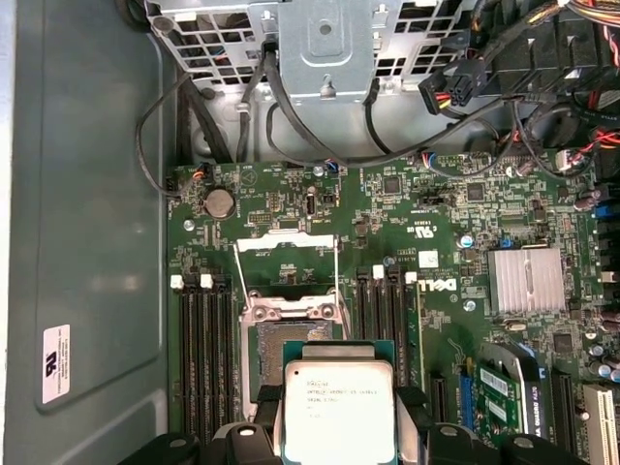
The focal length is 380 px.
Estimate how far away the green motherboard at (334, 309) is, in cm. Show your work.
Actual span ≈ 29.6 cm
Opposite edges: (169, 309), (597, 309)
Span in the image = 597 − 169 = 428 px
Distance from the camera = focal length × actual span / span in the image = 380 × 29.6 / 428 = 26.3 cm
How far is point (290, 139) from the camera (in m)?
0.294
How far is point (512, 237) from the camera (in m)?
0.266
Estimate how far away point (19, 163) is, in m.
0.147
